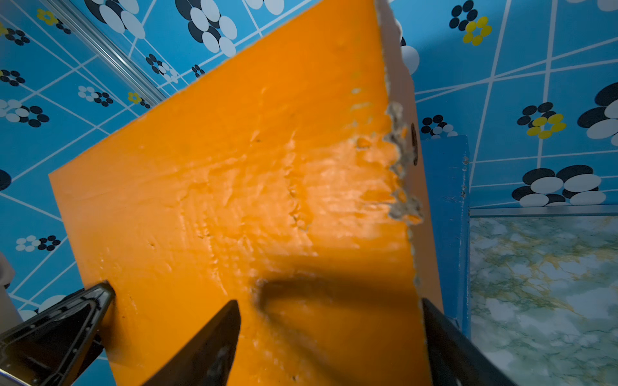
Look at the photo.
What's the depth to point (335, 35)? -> 6.8 cm
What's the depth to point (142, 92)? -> 63.6 cm
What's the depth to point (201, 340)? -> 7.8 cm
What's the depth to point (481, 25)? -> 33.0 cm
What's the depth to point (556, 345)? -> 39.1 cm
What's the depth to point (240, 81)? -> 8.7 cm
